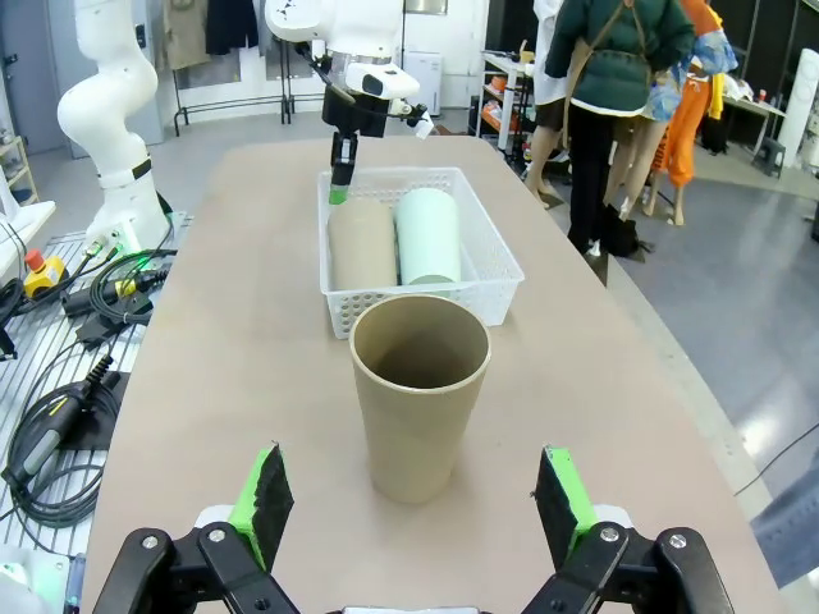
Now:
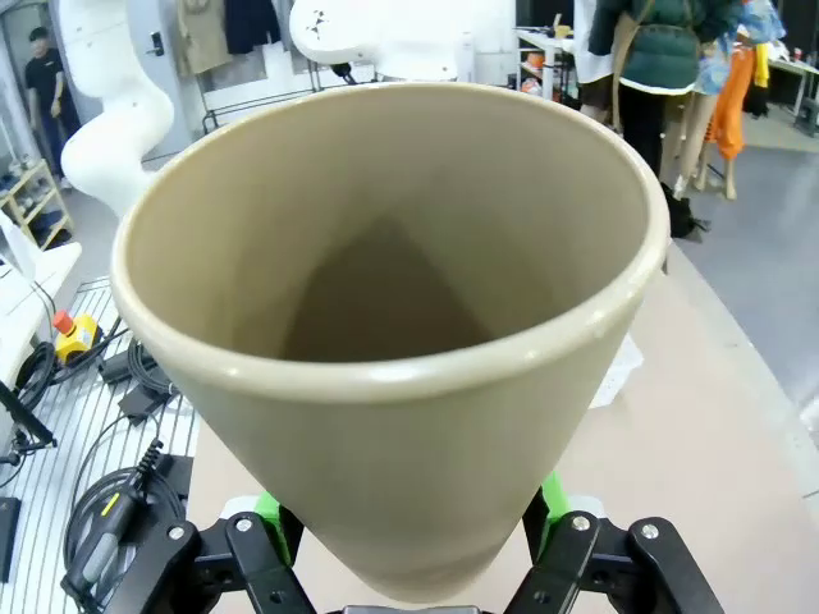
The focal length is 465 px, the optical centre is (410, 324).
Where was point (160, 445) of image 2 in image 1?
[110, 361]
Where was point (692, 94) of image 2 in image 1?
[642, 118]
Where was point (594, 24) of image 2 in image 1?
[551, 48]
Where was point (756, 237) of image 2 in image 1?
[700, 260]
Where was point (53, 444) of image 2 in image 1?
[13, 356]
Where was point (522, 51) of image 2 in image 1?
[487, 74]
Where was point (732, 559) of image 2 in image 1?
[615, 457]
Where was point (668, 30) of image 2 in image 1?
[620, 55]
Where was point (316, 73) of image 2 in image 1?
[288, 81]
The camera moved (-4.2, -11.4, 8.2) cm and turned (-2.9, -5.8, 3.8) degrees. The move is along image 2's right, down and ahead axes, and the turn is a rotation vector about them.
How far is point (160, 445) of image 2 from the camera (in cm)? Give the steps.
Same point in image 1: (110, 361)
Lens distortion: too large to triangulate
Depth by eye ~ 55.5 cm
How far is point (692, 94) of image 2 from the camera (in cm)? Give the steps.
Same point in image 1: (642, 118)
Lens distortion: too large to triangulate
Depth by eye ~ 163.0 cm
